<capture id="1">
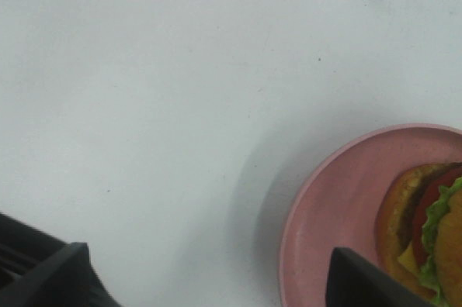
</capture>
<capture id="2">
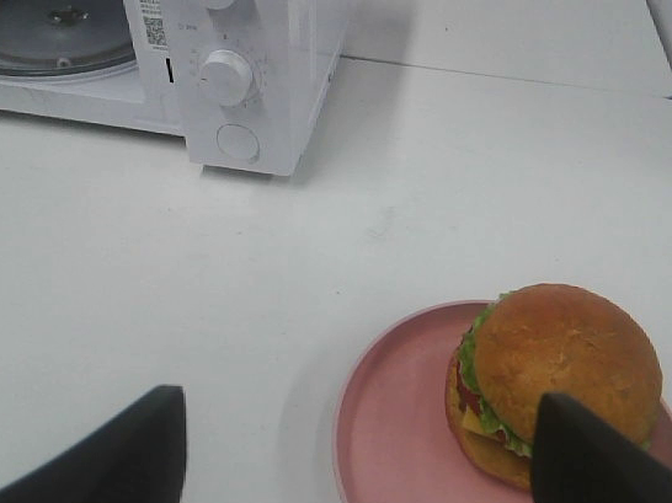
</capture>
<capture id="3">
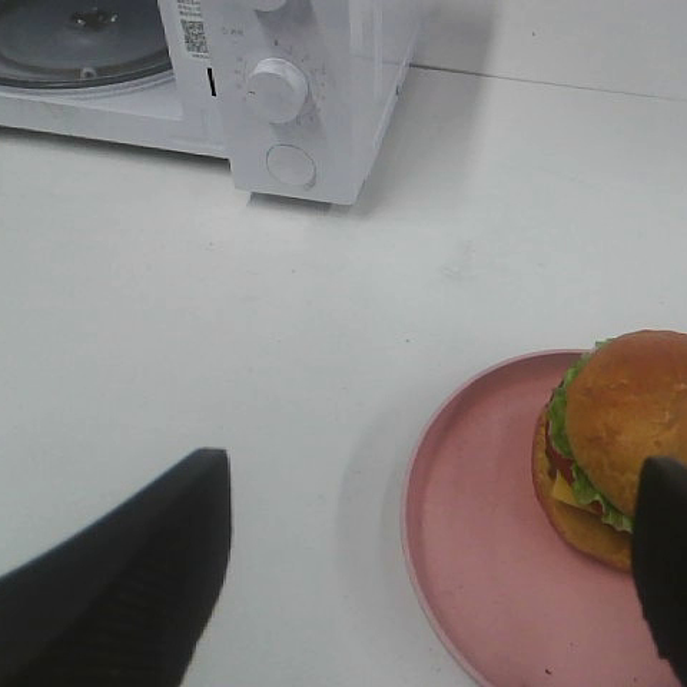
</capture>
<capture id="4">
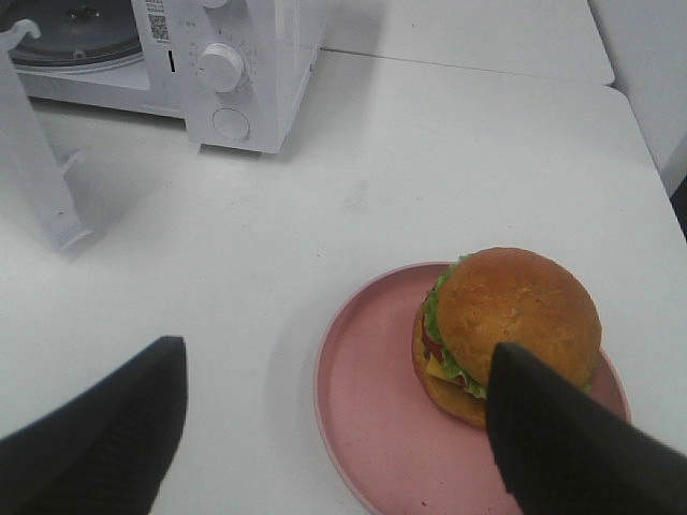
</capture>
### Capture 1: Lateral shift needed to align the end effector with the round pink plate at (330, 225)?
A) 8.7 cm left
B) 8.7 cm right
B

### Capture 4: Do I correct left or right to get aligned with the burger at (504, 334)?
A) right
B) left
A

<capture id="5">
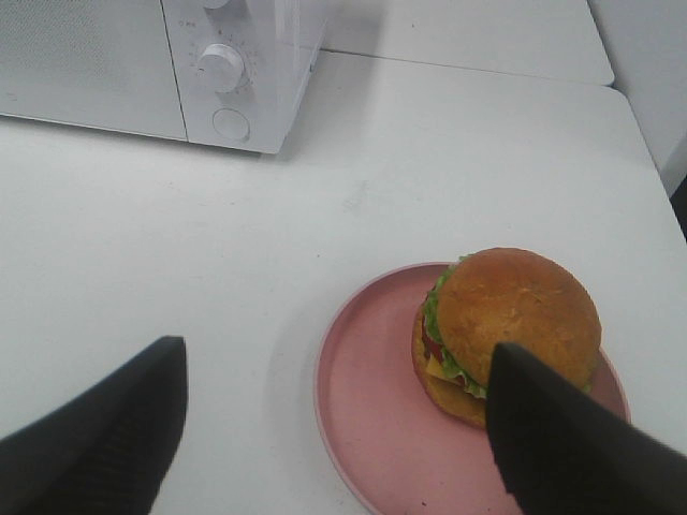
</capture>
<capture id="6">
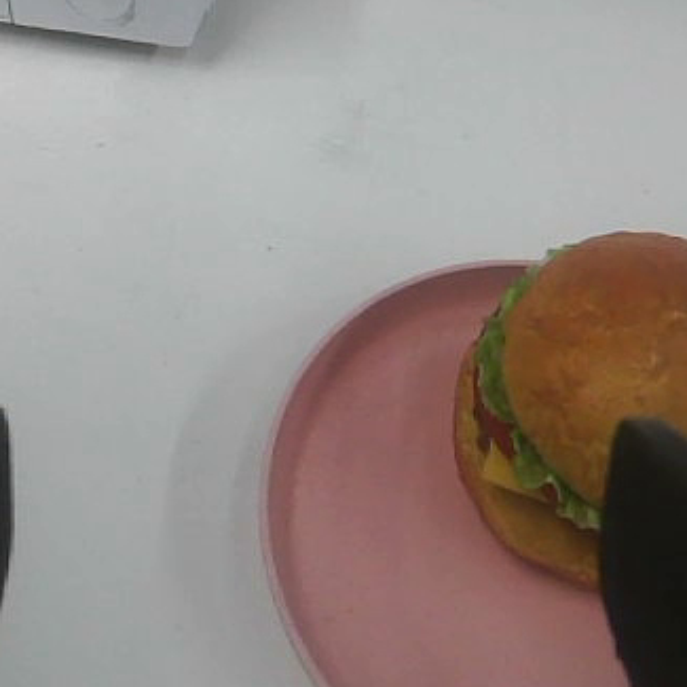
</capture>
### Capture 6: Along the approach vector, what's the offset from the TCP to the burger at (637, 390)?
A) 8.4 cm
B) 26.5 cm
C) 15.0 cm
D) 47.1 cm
C

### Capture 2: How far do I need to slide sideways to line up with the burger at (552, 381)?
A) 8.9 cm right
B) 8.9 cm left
A

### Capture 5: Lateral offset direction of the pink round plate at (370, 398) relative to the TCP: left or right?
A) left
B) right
B

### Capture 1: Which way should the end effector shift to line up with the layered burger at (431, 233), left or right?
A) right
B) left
A

